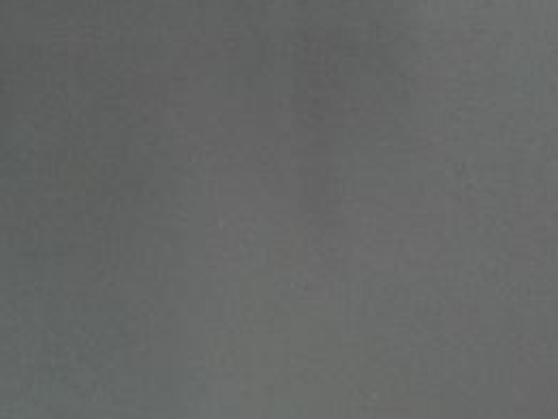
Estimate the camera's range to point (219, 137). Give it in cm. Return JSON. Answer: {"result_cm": 31.2}
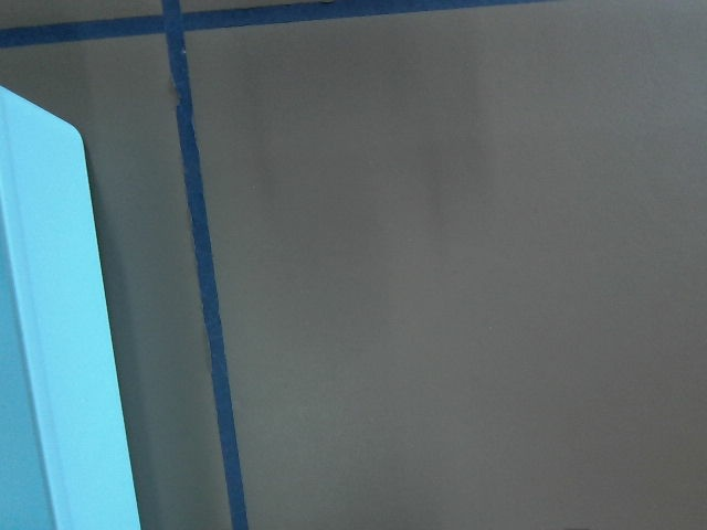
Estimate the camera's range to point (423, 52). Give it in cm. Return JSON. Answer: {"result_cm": 30.4}
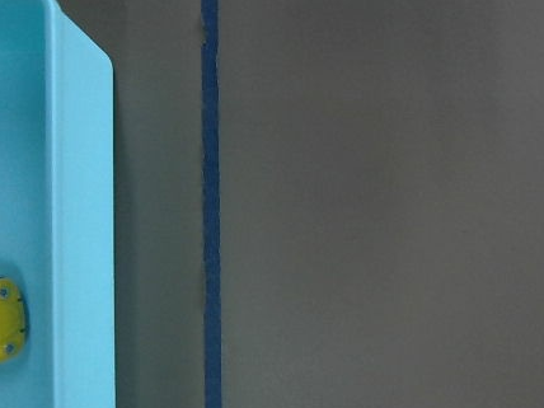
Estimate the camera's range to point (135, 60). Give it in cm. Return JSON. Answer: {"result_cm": 35.8}
